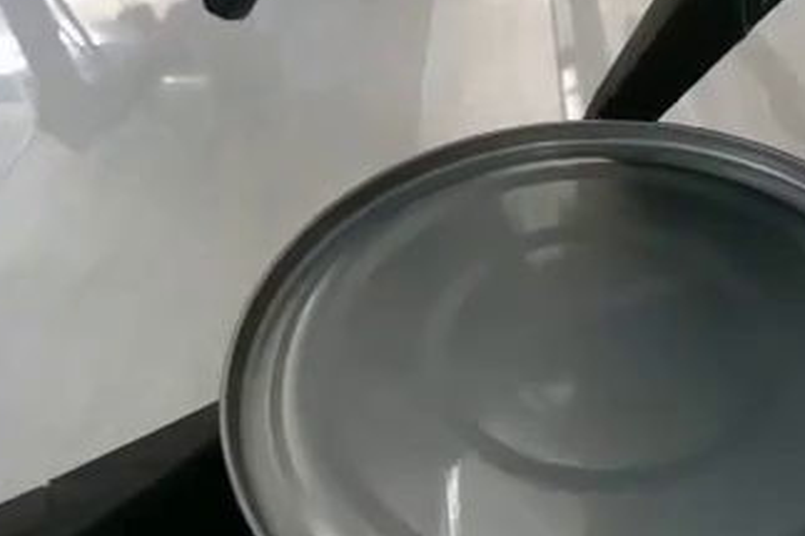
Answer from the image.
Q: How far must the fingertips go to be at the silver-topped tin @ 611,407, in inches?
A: 0.9 inches
